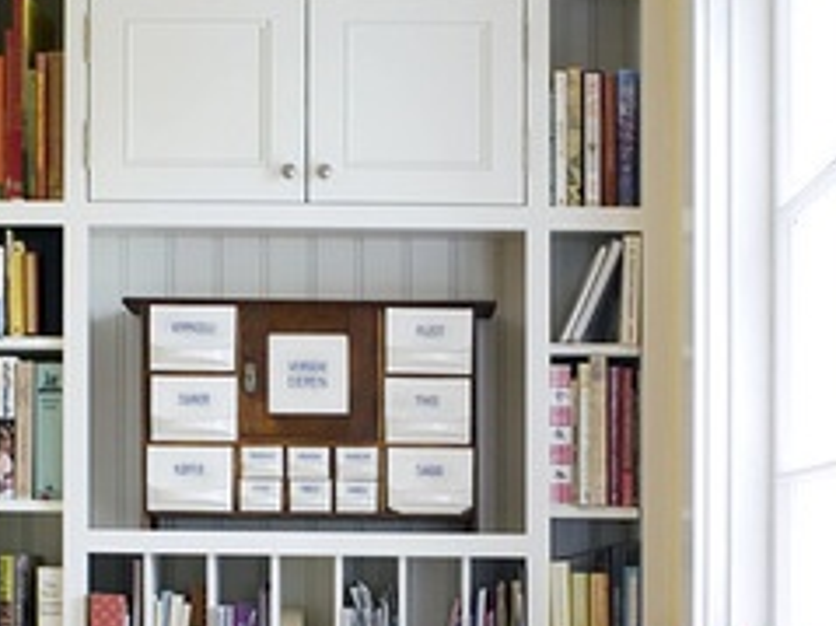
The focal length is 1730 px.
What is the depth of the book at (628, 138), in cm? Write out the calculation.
Edges: (627, 69), (628, 207)
Real span ≈ 22.4 cm
Apparent span = sqrt((628 - 627)^2 + (207 - 69)^2) = 138 px
Depth = focal length * real span / apparent span = 1730 * 22.4 / 138 = 280.8 cm
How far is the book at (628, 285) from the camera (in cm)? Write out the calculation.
Edges: (632, 234), (629, 349)
Real span ≈ 18.7 cm
Apparent span = sqrt((632 - 629)^2 + (349 - 234)^2) = 115 px
Depth = focal length * real span / apparent span = 1730 * 18.7 / 115 = 281.3 cm
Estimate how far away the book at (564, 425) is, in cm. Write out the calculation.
Edges: (563, 361), (562, 506)
Real span ≈ 23.6 cm
Apparent span = sqrt((563 - 562)^2 + (506 - 361)^2) = 145 px
Depth = focal length * real span / apparent span = 1730 * 23.6 / 145 = 281.6 cm
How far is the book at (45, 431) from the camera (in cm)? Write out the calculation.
Edges: (48, 361), (47, 501)
Real span ≈ 23.0 cm
Apparent span = sqrt((48 - 47)^2 + (501 - 361)^2) = 140 px
Depth = focal length * real span / apparent span = 1730 * 23.0 / 140 = 284.2 cm
